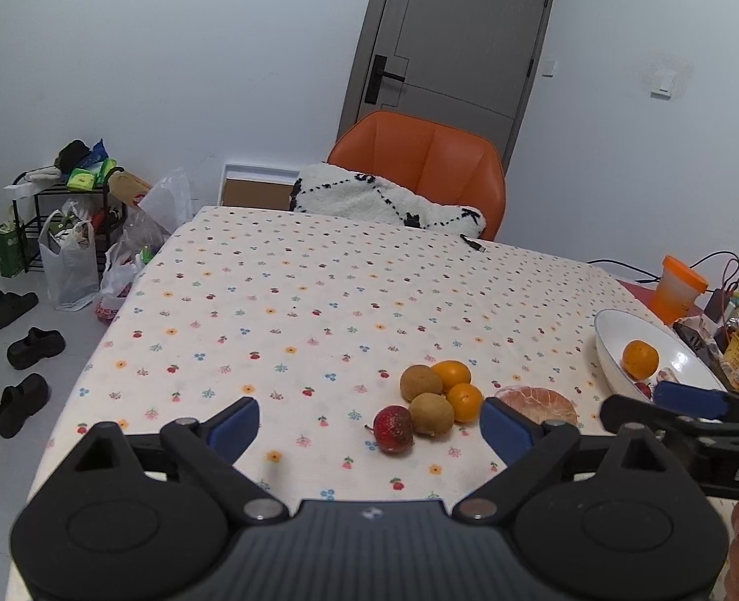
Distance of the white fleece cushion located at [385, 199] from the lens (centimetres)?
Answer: 85.7cm
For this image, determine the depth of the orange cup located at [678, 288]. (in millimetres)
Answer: 461mm
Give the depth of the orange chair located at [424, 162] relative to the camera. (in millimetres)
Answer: 961mm
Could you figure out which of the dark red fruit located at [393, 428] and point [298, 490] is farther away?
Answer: the dark red fruit located at [393, 428]
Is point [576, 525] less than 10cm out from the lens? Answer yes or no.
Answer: yes
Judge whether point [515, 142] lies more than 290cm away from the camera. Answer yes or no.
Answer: no
